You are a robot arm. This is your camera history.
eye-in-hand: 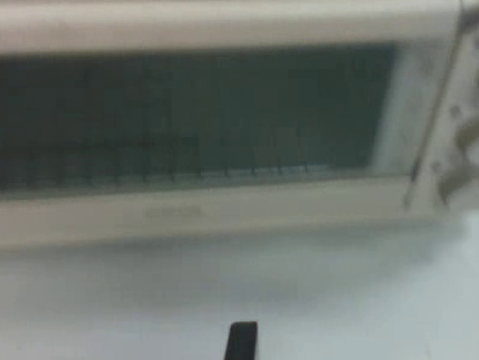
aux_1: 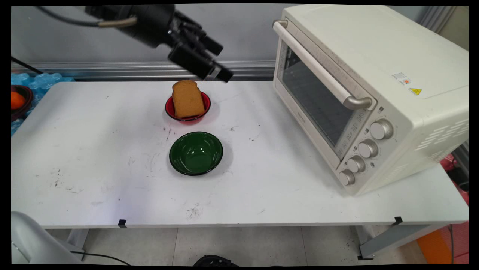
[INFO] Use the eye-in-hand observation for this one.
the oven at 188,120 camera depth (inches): 20.7
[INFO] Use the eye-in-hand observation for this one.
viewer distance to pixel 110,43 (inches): 15.4
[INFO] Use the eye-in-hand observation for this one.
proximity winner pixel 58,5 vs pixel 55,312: pixel 58,5
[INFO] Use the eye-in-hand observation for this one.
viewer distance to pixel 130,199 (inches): 22.6
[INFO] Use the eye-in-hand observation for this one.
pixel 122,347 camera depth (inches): 22.7
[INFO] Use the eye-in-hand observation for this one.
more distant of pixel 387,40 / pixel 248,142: pixel 248,142
